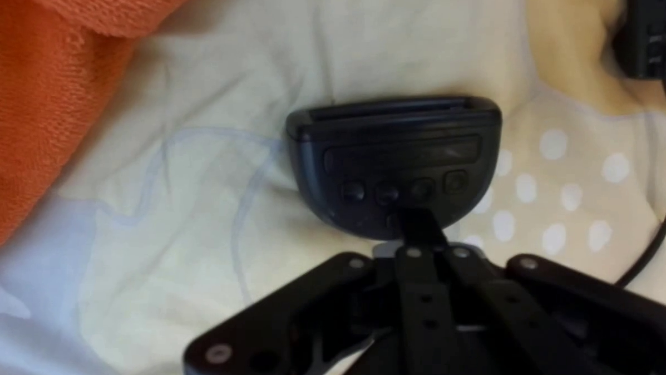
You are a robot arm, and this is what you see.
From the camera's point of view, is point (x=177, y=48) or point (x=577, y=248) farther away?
point (x=577, y=248)
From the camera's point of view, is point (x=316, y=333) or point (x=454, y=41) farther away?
point (x=454, y=41)
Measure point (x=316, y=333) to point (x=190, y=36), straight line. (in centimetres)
14.3 cm
